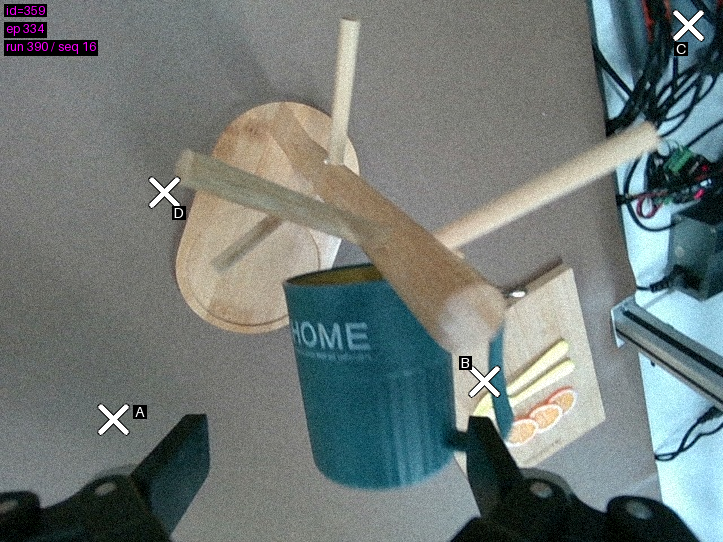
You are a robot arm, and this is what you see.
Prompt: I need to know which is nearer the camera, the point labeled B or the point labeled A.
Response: point labeled A

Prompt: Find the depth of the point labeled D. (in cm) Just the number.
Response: 35.8

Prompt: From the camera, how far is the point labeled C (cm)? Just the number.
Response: 39.7

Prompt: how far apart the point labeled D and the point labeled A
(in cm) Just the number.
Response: 24.2

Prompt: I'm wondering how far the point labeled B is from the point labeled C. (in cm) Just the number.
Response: 42.3

